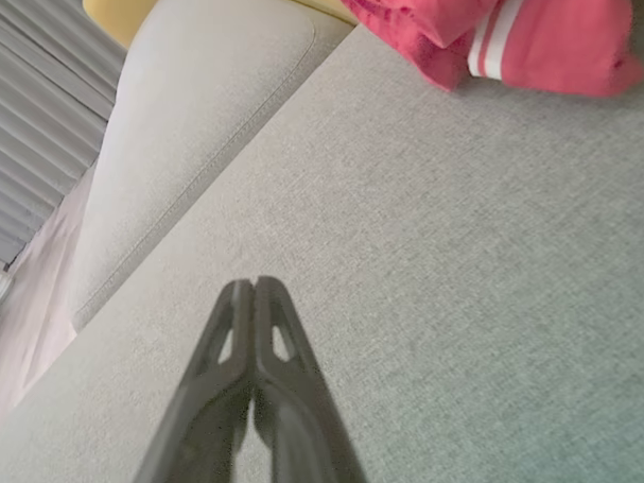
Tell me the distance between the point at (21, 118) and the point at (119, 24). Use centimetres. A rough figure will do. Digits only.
140
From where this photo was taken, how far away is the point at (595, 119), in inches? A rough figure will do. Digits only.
8
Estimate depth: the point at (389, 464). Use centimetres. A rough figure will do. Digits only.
17
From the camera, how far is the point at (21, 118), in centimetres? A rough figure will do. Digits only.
350
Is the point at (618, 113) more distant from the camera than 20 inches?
no
